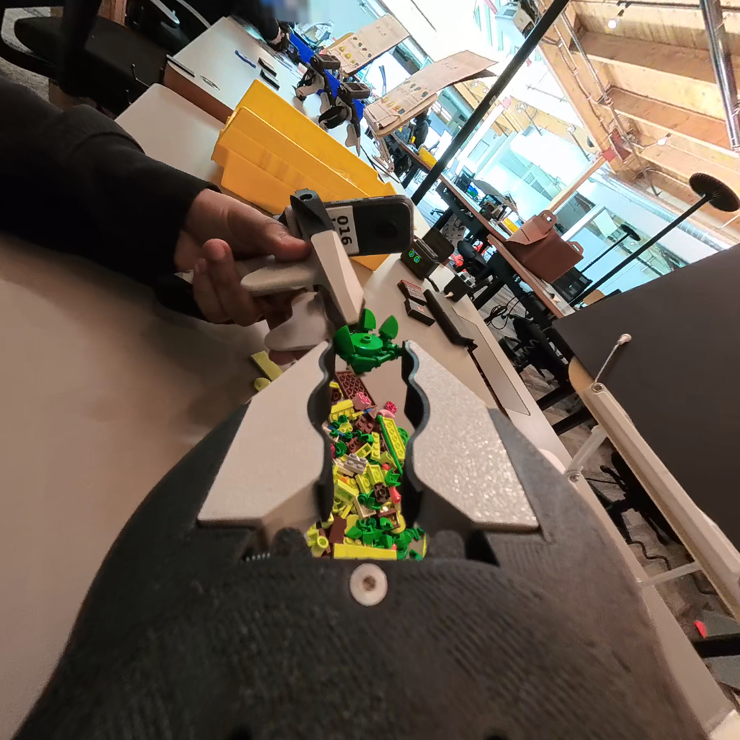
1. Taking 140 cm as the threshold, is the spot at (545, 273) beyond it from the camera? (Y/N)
Y.
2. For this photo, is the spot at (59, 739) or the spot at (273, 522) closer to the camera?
The spot at (59, 739).
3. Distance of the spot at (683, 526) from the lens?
26.7 cm.
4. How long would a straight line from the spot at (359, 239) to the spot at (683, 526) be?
37.4 cm.
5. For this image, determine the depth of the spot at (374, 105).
124.9 cm.
